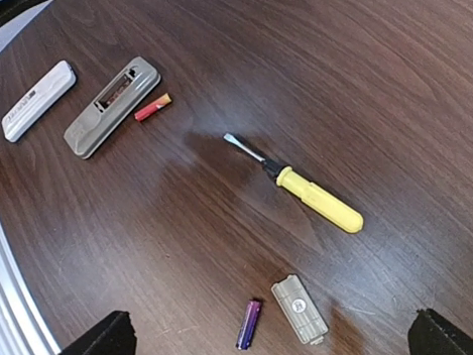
- gripper to the small purple battery: go left or go right?
Options: right | left
- left
- Looking at the image, does the yellow-handled screwdriver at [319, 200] sit to the right of the end effector?
Options: No | Yes
- Yes
- How much more forward travel do the fingers need to be level with the yellow-handled screwdriver?
Options: 0.178 meters | 0.126 meters
- 0.178 meters
